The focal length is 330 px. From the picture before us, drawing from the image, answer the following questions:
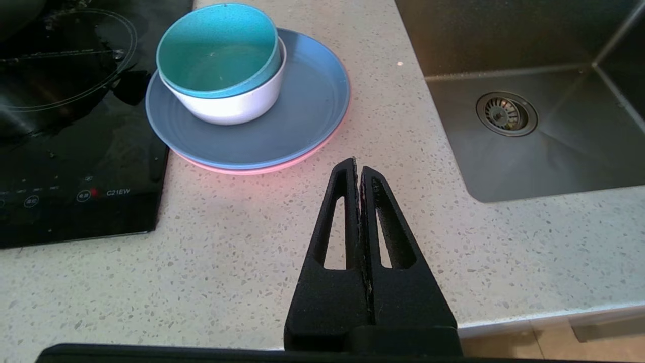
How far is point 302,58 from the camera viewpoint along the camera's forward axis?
1.252 feet

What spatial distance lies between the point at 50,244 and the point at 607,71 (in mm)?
953

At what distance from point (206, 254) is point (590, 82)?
2.579 ft

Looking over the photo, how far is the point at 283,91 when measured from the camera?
14.31 inches

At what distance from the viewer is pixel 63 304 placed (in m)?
0.266

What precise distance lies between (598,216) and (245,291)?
314mm

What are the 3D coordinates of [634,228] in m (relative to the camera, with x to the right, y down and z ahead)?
(0.270, 0.038, 0.281)

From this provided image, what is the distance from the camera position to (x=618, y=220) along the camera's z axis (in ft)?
0.932

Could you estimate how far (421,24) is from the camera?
59.6 cm

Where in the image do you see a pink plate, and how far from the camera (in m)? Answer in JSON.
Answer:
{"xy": [261, 170], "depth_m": 0.290}

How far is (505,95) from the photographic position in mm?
636

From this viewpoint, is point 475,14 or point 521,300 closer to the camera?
point 521,300

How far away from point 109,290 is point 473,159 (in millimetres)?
551

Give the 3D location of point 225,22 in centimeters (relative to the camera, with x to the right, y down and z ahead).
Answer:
(-10.2, -16.9, 34.0)

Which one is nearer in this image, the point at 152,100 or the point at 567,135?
the point at 152,100

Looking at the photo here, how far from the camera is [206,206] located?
30.3 centimetres

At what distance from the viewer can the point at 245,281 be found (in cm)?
26.9

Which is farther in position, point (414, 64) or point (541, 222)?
point (414, 64)
